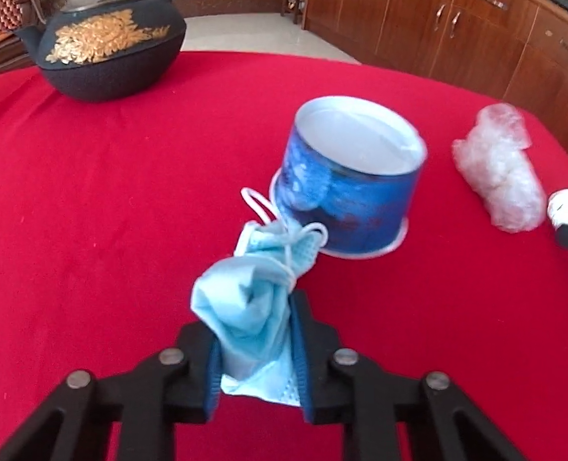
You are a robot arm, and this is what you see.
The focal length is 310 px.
Estimate the distance between the camera and the blue tub located at (348, 190). In centimeters, please. Number only.
Answer: 13.2
Who is nearer to the camera, the point at (284, 292) or the point at (438, 434)?
Answer: point at (438, 434)
How far from the camera would you say the red tablecloth located at (64, 230) is in centimeters? Number only.
Answer: 14.2
Guess how far the blue face mask located at (253, 303) is from the lens. In centimeters, please. Number only.
Answer: 9.6
